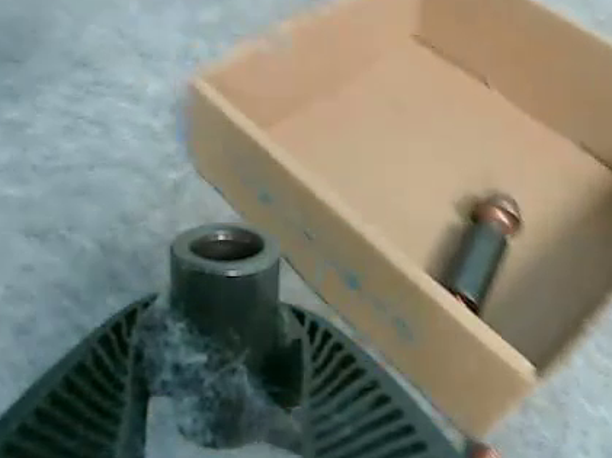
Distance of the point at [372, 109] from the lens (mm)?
~311 mm.

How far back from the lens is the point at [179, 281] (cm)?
~10.6 cm.

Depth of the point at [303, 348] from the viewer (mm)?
~111 mm.

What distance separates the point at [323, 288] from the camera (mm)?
~247 mm.

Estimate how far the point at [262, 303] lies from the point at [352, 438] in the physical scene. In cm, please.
~2.6 cm.

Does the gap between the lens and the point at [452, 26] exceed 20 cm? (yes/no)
Yes.

